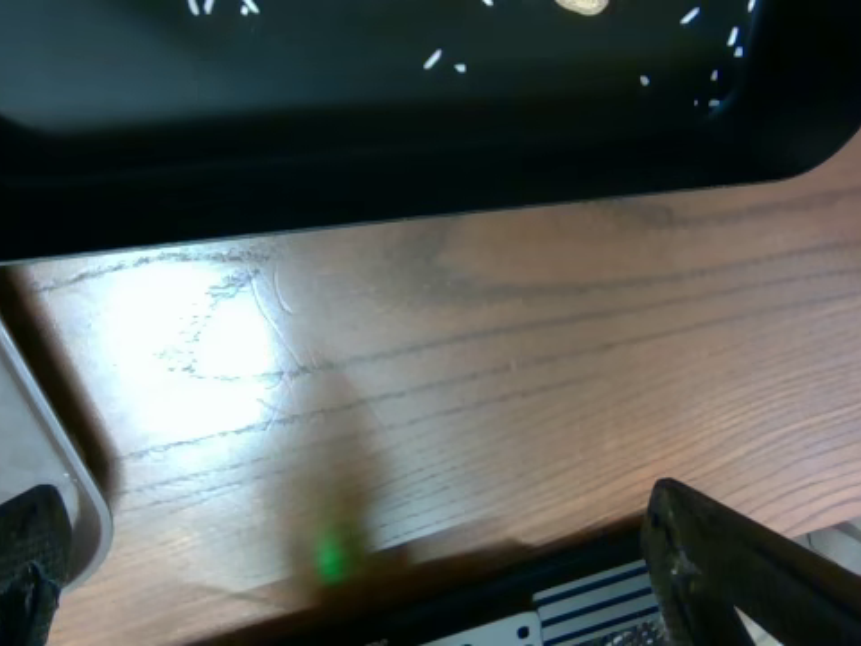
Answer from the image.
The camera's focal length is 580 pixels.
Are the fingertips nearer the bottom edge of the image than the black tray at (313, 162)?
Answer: Yes.
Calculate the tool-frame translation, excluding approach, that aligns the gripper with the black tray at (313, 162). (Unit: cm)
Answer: Left: 1.1 cm, up: 4.0 cm.
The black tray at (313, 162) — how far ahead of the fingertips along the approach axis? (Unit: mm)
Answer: 119 mm.
